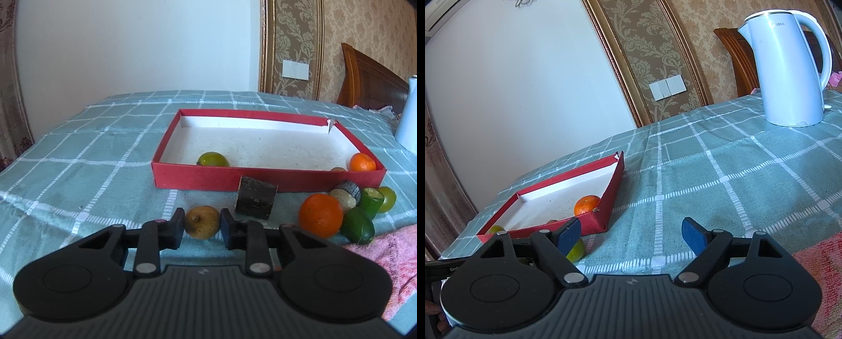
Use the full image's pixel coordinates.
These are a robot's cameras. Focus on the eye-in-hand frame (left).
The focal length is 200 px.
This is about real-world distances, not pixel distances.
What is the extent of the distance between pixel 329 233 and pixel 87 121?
1.719 feet

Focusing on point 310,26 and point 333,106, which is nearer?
point 333,106

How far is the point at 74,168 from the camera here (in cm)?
24.6

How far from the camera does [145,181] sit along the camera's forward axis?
0.733 ft

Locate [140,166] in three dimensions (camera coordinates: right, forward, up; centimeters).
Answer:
(-8.4, 25.2, -0.2)

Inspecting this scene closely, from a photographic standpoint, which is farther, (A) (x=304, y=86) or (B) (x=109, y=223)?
(A) (x=304, y=86)

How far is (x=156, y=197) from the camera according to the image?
0.660 ft

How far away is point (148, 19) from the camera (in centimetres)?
64.9

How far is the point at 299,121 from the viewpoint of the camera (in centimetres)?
34.5

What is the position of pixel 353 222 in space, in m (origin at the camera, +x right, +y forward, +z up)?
(0.135, 0.130, -0.051)

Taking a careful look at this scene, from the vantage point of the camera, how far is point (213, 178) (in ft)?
0.640

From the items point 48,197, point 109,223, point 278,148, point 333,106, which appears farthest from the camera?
point 333,106

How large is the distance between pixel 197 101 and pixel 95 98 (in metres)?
0.566

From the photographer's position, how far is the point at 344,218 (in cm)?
14.0

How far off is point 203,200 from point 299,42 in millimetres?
978

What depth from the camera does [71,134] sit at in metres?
0.354

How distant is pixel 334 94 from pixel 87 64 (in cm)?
141.8
